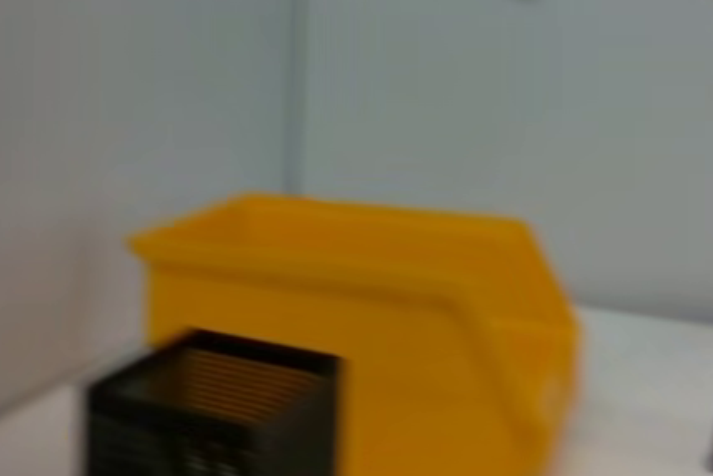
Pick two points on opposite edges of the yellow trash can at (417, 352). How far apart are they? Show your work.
Physical size: about 23.2 cm
Edges: (150, 327), (576, 368)
Size in pixels = sqrt((576 - 150)^2 + (368 - 327)^2) = 428 px
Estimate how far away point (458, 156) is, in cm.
88.3
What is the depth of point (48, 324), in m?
0.643
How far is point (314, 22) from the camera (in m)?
0.929
